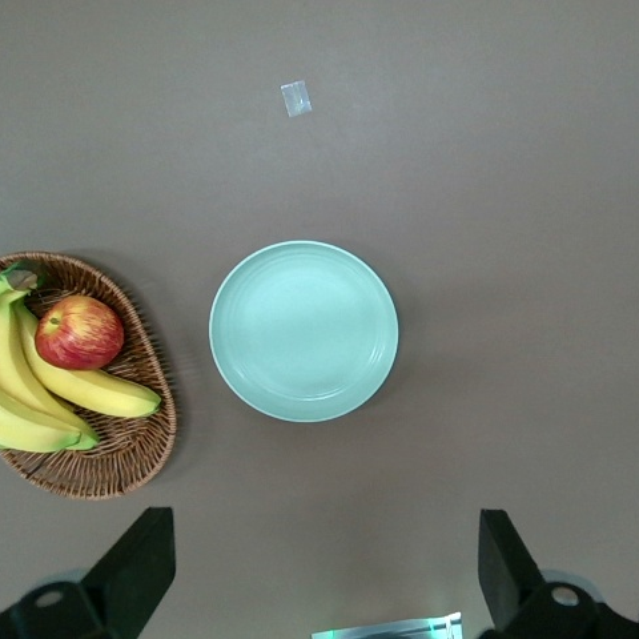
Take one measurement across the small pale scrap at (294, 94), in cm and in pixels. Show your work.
True span ≈ 3.1 cm
Endpoints: (291, 83), (301, 115)
Span in pixels = √((301 - 291)² + (115 - 83)²) = 34 px
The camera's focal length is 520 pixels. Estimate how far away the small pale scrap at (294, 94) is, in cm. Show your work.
Distance from the camera = focal length · true span / span in pixels = 520 · 3.1 / 34 = 47.4 cm
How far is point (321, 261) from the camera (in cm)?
53.7
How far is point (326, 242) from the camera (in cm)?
54.2
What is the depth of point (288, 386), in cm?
57.2
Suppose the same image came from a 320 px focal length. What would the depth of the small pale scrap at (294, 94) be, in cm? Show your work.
Distance from the camera = focal length · true span / span in pixels = 320 · 3.1 / 34 = 29.2 cm
